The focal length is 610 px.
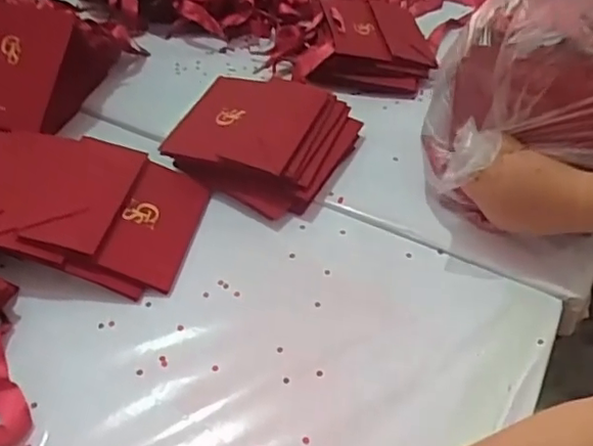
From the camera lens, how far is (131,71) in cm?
78.6

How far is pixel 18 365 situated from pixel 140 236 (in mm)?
148

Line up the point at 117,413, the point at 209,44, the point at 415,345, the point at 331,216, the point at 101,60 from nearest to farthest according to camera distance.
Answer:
1. the point at 117,413
2. the point at 415,345
3. the point at 331,216
4. the point at 101,60
5. the point at 209,44

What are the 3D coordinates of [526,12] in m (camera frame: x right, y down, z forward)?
(0.198, -0.182, 0.526)

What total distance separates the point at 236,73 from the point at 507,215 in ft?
1.364

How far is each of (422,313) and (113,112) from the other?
432 millimetres

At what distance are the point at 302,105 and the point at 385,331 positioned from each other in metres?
0.268

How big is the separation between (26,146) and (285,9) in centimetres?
41.8

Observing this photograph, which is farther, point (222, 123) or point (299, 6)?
point (299, 6)

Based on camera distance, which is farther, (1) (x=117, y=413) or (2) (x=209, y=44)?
(2) (x=209, y=44)

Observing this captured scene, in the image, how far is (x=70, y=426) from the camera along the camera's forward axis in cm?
45.6

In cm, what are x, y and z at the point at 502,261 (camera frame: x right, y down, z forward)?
(19.6, 3.7, 57.9)

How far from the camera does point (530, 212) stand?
1.714ft

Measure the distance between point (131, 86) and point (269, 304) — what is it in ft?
1.220

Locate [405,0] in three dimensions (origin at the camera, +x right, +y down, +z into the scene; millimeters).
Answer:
(166, -339, 927)

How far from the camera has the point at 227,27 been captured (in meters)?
0.816

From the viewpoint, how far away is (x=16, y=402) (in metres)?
0.454

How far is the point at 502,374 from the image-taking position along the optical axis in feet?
1.624

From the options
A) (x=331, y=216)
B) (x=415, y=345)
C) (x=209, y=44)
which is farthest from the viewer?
(x=209, y=44)

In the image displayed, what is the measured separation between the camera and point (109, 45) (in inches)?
28.88

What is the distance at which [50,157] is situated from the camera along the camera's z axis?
1.934ft

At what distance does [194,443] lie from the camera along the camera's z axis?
0.447 meters

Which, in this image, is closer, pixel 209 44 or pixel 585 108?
pixel 585 108
